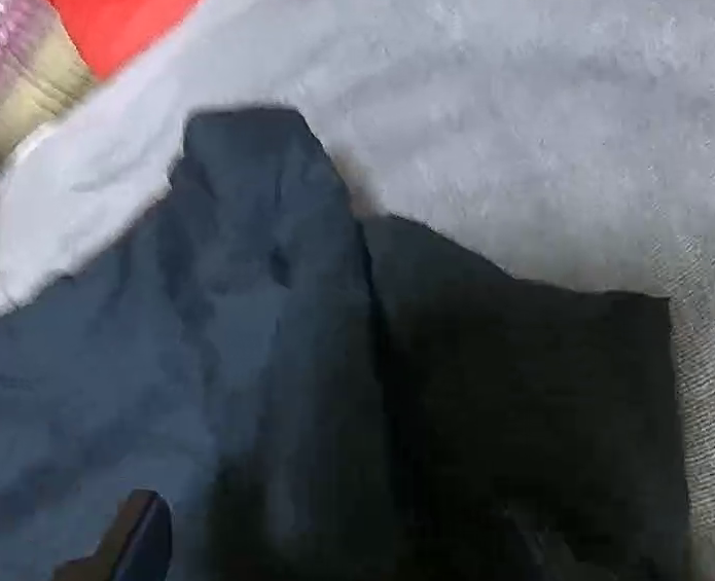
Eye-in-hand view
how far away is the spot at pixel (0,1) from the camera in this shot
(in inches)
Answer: 28.7
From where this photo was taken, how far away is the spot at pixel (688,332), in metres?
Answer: 0.138
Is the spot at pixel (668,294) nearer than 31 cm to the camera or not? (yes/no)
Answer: yes
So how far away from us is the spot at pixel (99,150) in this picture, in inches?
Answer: 19.8
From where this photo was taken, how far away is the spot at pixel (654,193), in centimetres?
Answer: 15.8
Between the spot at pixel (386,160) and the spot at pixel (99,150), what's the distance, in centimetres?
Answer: 35.1
